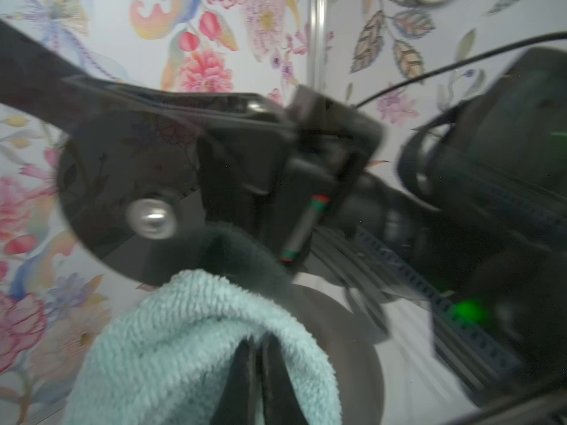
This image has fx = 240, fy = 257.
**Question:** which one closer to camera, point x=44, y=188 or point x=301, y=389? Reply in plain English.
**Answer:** Point x=301, y=389 is closer to the camera.

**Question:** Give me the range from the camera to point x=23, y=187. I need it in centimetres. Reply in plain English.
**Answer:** That's 31.5 cm.

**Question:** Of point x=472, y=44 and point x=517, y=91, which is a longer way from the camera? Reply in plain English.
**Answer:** Looks like point x=472, y=44.

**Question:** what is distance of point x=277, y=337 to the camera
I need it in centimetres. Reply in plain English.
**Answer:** Its depth is about 8.6 cm.

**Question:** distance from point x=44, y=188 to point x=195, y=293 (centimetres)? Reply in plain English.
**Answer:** About 42.9 cm.

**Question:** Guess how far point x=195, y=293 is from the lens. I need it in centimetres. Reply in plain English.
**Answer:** Approximately 8.0 cm.

